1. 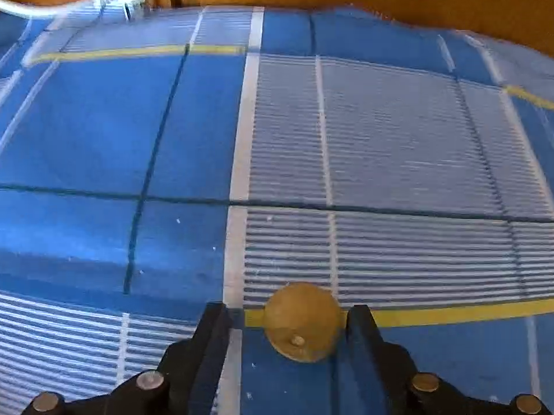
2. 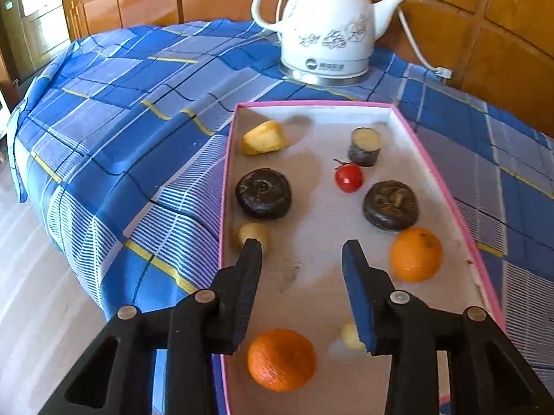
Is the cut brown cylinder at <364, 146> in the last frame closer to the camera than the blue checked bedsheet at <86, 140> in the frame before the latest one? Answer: nope
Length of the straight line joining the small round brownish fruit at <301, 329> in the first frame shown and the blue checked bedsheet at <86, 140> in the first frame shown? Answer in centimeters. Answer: 13.7 cm
